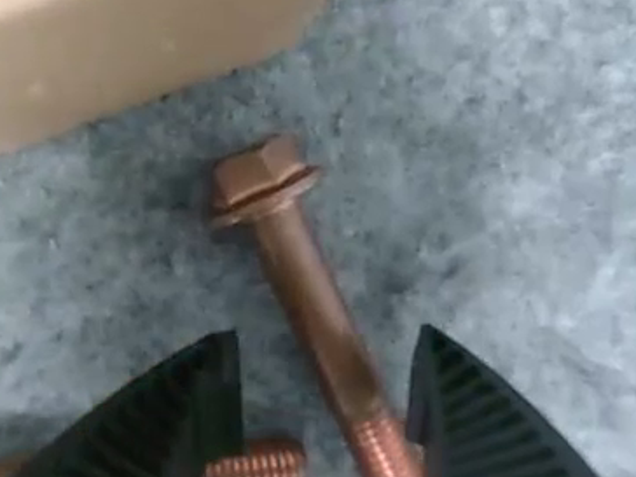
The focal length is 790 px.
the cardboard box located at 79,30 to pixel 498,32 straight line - 8.7cm
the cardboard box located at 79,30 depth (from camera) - 7.4cm
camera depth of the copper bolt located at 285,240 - 12.3cm
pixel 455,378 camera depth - 11.2cm
